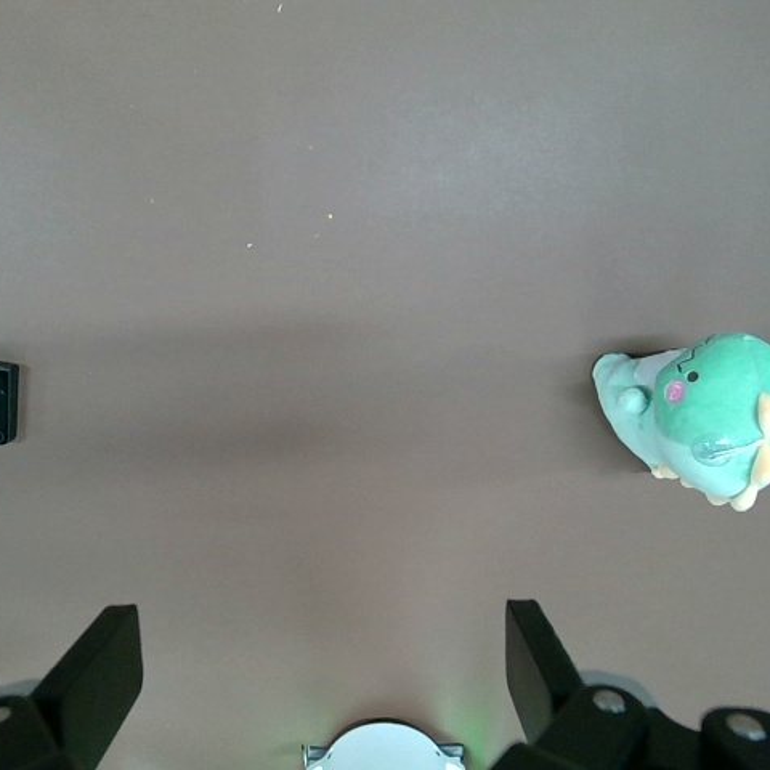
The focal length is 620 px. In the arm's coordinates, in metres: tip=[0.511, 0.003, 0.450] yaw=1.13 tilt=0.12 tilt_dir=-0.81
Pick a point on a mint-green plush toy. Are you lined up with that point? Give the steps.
Mint-green plush toy: at (711, 413)
Going straight down, the gripper lands at: (369, 341)
Error right in the image ≈ 0.250 m
Error up in the image ≈ -0.027 m
Image right, in the arm's axes = (cos(yaw), sin(yaw)) = (cos(1.13), sin(1.13)) = (0.427, 0.904)
Image up, in the arm's axes = (-sin(yaw), cos(yaw)) = (-0.904, 0.427)
Move = error right × image right + error up × image up = 0.250 × (0.427, 0.904) + (-0.027) × (-0.904, 0.427) = (0.131, 0.214) m
Goal = tip + move = (0.511, 0.003) + (0.131, 0.214) = (0.642, 0.217) m
Distance to move = √(0.131² + 0.214²) = 0.251 m
Lined up (within 0.02 m)? 0.251 ≥ 0.02, so no
